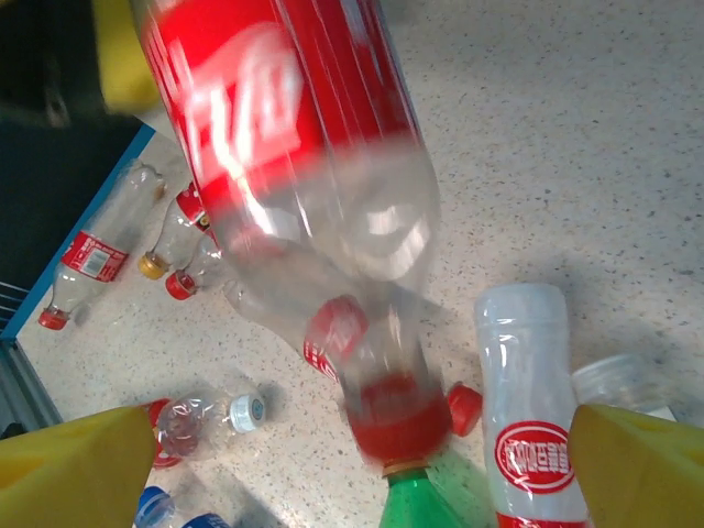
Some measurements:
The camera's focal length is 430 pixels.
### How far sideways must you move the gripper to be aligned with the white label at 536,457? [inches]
Close to 3.7 in to the right.

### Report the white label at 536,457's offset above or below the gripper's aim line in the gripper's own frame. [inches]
Shift 4.6 in down.

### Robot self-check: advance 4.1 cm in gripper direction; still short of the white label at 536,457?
yes

